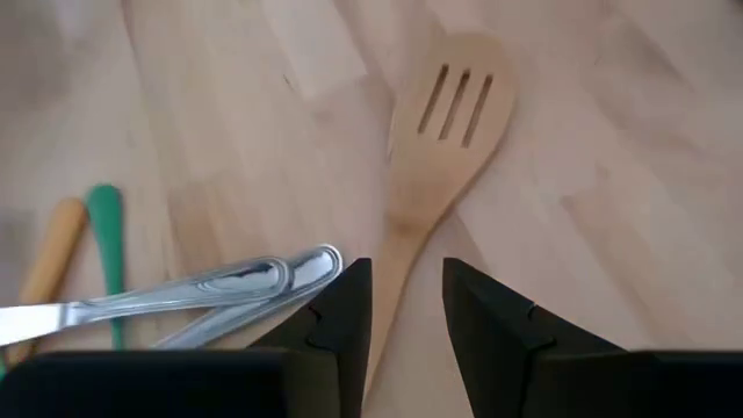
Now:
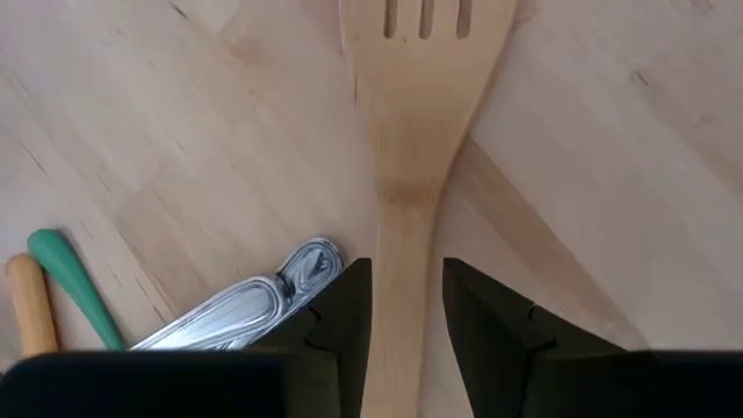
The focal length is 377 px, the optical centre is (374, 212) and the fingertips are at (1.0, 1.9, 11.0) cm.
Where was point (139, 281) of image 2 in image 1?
[164, 245]
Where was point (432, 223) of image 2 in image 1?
[415, 252]
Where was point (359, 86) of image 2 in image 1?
[393, 154]
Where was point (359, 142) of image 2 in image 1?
[378, 188]
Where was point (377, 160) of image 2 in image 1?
[390, 202]
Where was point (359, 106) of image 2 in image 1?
[389, 166]
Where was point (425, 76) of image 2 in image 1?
[435, 160]
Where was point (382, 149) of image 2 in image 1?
[396, 195]
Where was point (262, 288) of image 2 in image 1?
[273, 265]
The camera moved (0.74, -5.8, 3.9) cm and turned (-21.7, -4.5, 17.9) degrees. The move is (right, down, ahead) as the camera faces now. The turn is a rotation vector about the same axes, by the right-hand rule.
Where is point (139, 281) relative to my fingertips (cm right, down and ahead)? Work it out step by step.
Match in image 1: (164, 245)
Lens distortion: small
Without the rotation = (164, 245) rotated by (21.7, 4.5, -17.9) degrees = (197, 161)
Parallax in y = 161 − 281 = -120 px
Pixels from centre = 161 − 212 = -51 px
Depth = (focal length × move down − pixels from centre × move ahead) ÷ parallax = (377 × (-5.8) − (-51) × 3.9) ÷ (-120) = (-2186.6 − (-198.9)) ÷ (-120) = -1987.7 ÷ (-120) = 16.6 cm
Right of the camera ≈ -10.5 cm
Down from the camera ≈ 3.1 cm
Offset = (right, down, depth) − fingertips = (-10.5, 3.1, 16.6) − (1.0, 1.9, 11.0) = (-11.5, 1.2, 5.6) cm
Would the fingertips close on that exact spot? no
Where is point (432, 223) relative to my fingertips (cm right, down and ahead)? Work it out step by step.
Match in image 1: (415, 252)
Lens distortion: small
Without the rotation = (415, 252) rotated by (21.7, 4.5, -17.9) degrees = (435, 88)
Parallax in y = 88 − 223 = -135 px
Pixels from centre = 88 − 212 = -124 px
Depth = (focal length × move down − pixels from centre × move ahead) ÷ parallax = (377 × (-5.8) − (-124) × 3.9) ÷ (-135) = (-2186.6 − (-483.6)) ÷ (-135) = -1703 ÷ (-135) = 12.6 cm
Right of the camera = (x − centre x) × depth ÷ focal length = (432 − 374) × 12.6 ÷ 377 = 1.9 cm
Down from the camera = (y − centre y) × depth ÷ focal length = (223 − 212) × 12.6 ÷ 377 = 0.4 cm
Offset = (right, down, depth) − fingertips = (1.9, 0.4, 12.6) − (1.0, 1.9, 11.0) = (0.9, -1.5, 1.6) cm
Would the fingertips close on that exact spot? no
